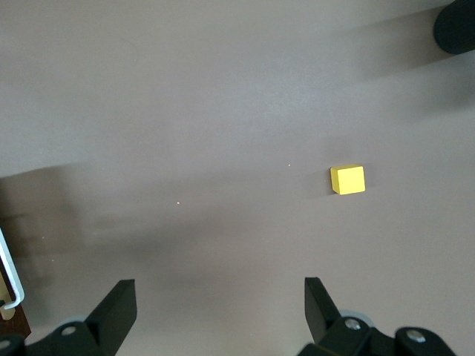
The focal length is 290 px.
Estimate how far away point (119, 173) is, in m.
0.603
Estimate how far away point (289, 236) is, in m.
0.620
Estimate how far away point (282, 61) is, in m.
0.565
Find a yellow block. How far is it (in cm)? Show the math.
Location: (346, 177)
Edge pixels: (332, 181), (363, 177)
Apparent span = √((363 - 332)² + (181 - 177)²) = 31 px
True span ≈ 6.0 cm
Distance from the camera = focal length · true span / apparent span = 290 · 6.0 / 31 = 56.1 cm
